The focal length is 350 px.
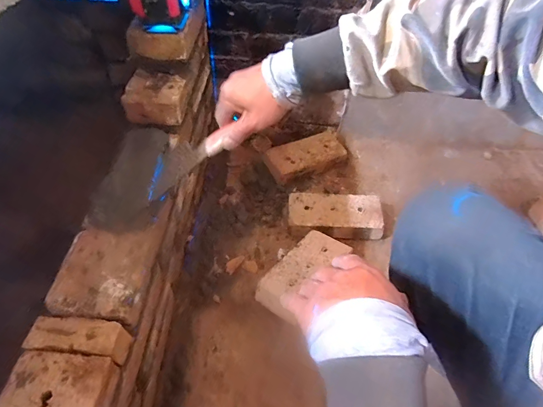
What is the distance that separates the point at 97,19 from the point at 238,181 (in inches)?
19.80

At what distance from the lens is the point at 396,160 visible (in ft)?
3.66

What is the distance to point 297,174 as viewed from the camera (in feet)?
3.29

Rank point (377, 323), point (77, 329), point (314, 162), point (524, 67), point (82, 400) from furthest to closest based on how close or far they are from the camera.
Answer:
point (314, 162), point (77, 329), point (82, 400), point (524, 67), point (377, 323)

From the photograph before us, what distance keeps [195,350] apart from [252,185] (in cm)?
46.3

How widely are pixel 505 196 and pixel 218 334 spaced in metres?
0.94

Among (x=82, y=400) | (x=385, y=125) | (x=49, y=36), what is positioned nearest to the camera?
(x=82, y=400)

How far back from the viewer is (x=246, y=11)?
2.853ft

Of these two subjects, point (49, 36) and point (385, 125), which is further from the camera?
point (385, 125)

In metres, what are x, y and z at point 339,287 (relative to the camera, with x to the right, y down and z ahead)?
(0.059, 0.073, 0.304)

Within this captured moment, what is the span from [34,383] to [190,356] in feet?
1.05

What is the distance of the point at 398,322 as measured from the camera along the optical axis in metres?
0.26

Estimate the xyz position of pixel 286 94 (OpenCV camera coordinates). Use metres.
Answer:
(0.017, -0.124, 0.398)

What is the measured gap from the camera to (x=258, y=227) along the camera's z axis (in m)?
0.91

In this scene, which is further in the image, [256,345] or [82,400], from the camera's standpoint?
[256,345]

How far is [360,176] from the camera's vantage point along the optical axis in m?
1.06

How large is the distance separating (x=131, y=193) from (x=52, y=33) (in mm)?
488

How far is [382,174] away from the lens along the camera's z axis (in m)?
1.07

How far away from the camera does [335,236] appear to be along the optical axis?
86.6cm

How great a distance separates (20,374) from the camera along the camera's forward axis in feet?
1.26

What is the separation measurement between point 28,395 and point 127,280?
0.16 meters

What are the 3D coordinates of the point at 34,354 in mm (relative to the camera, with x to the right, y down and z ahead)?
(-275, 176, 399)

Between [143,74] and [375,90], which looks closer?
[375,90]
